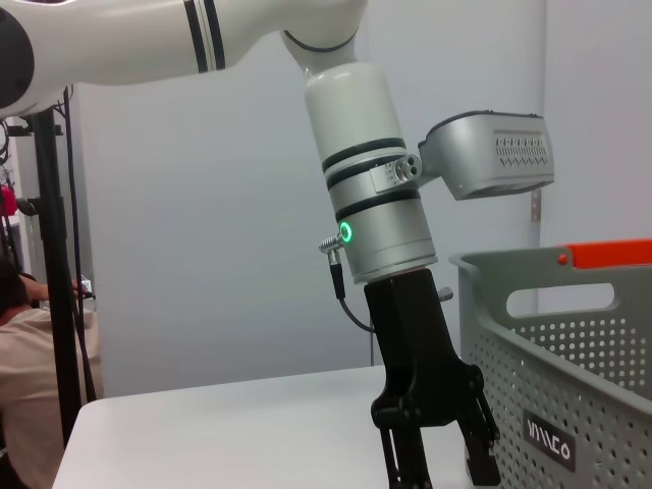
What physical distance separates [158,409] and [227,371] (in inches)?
8.12

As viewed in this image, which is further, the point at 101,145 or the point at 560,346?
the point at 101,145

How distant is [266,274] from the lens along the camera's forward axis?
0.932 m

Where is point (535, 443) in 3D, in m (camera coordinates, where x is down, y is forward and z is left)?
(0.130, 0.410, -0.134)

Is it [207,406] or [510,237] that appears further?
[510,237]

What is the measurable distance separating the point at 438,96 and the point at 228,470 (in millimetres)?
589

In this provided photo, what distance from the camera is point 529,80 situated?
2.938 ft

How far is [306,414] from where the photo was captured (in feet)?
2.340

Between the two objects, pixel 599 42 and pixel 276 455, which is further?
pixel 599 42

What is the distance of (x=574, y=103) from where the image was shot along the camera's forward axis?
816mm

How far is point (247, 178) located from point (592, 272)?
1.673 ft

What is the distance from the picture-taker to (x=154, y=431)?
686mm

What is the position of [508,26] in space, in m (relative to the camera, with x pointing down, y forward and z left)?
(-0.313, 0.888, -0.252)

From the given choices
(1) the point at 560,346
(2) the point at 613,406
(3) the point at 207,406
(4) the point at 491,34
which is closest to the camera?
(2) the point at 613,406

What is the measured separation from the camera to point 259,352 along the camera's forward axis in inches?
37.37

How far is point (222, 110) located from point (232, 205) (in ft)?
0.451

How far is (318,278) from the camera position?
937mm

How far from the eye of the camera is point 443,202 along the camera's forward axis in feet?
3.036

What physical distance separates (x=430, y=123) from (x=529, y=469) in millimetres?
588

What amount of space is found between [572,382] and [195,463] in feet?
1.288

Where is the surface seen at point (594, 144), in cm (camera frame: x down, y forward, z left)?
(-12.8, 78.1, -32.8)

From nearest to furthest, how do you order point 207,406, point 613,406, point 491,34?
1. point 613,406
2. point 207,406
3. point 491,34

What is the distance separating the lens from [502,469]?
0.459 metres
